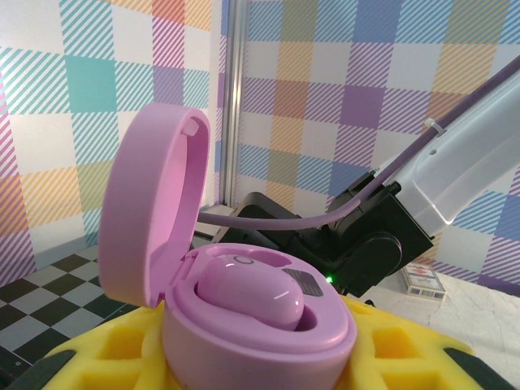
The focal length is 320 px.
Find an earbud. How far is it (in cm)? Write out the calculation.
Location: (246, 286)
Endpoints: (202, 270), (303, 307)
Size in pixels = √((303 - 202)² + (307 - 270)²) = 108 px
Actual size ≈ 2.1 cm
Depth = focal length × actual size / size in pixels = 320 × 2.1 / 108 = 6.2 cm
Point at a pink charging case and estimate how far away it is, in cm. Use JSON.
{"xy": [217, 347], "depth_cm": 5.0}
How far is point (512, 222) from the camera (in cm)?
61.3
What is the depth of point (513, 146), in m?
0.221
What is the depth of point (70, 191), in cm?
54.3
